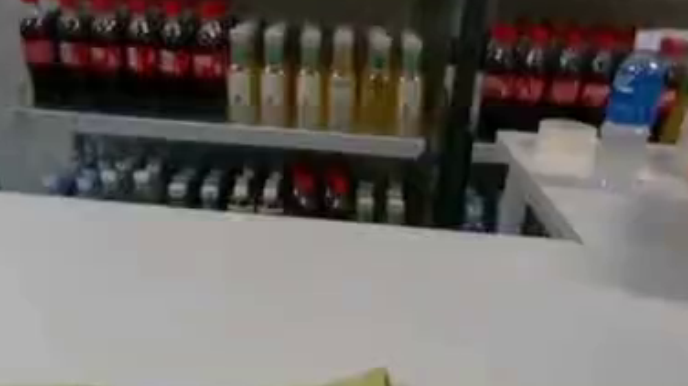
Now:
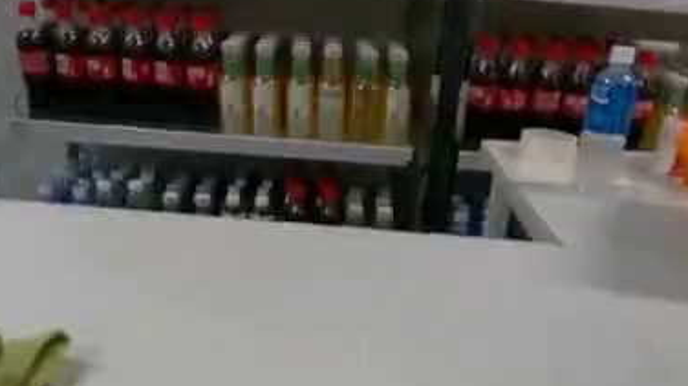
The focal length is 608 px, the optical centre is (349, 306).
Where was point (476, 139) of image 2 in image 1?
[491, 131]
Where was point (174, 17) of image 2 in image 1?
[182, 4]
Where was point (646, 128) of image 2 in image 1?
[669, 120]
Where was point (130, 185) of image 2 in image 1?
[136, 177]
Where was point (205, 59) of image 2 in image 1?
[213, 48]
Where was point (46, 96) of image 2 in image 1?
[51, 85]
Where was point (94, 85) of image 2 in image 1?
[99, 74]
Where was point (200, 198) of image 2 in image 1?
[207, 190]
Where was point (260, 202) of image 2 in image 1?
[268, 194]
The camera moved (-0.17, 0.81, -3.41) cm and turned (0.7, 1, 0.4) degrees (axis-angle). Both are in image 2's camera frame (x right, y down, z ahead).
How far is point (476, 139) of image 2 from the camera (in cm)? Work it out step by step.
In image 1: (491, 131)
Lens distortion: small
With the camera's turn undone = (491, 131) rotated by (-0.7, -1, -0.4) degrees = (478, 139)
Shift in x = 478 − 476 = 2 px, too small to triangulate
Depth by eye ≈ 136.2 cm
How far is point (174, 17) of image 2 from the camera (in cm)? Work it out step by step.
In image 1: (182, 4)
Lens distortion: small
With the camera's turn undone = (182, 4) rotated by (-0.7, -1, -0.4) degrees = (169, 13)
Shift in x = 169 − 174 = -5 px, too small to triangulate
Depth by eye ≈ 131.0 cm
